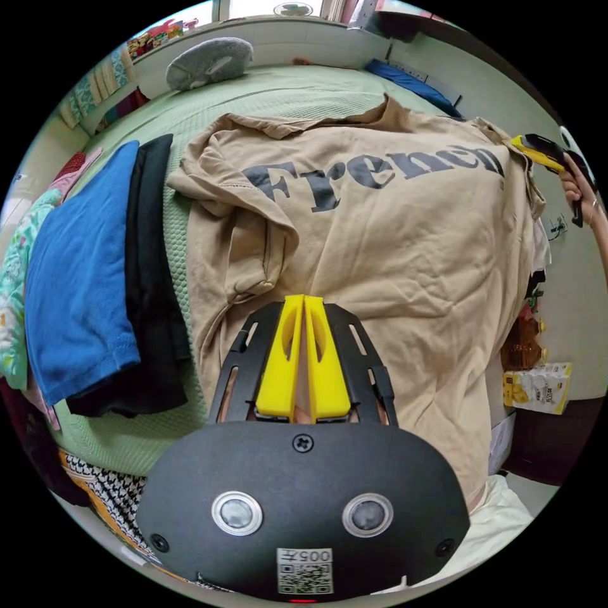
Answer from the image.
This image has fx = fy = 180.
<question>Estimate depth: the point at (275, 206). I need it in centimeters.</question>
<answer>about 15.2cm</answer>
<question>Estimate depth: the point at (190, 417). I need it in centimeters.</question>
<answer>about 14.5cm</answer>
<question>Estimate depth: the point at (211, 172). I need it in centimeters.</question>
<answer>about 15.6cm</answer>
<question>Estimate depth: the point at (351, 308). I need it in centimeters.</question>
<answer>about 16.1cm</answer>
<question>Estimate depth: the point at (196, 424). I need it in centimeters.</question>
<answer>about 14.5cm</answer>
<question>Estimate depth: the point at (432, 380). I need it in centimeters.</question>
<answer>about 16.7cm</answer>
